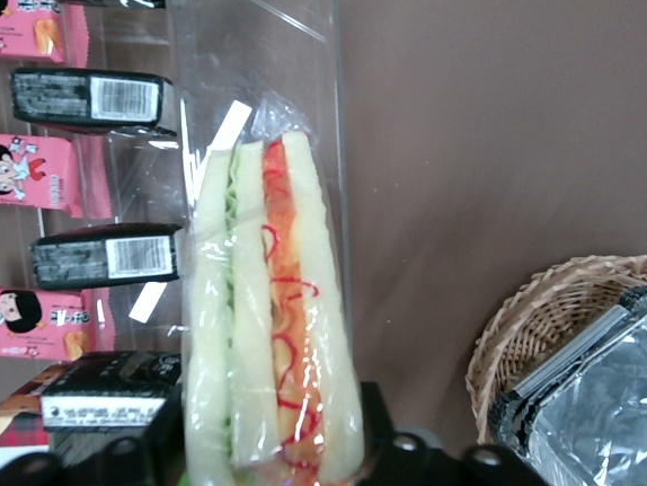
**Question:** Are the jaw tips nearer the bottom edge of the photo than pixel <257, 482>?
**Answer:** no

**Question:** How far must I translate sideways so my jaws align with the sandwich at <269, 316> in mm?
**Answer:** 3mm to the left

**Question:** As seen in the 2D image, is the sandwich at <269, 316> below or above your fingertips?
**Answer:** above

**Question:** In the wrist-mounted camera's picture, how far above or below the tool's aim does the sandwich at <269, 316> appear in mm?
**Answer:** 33mm up

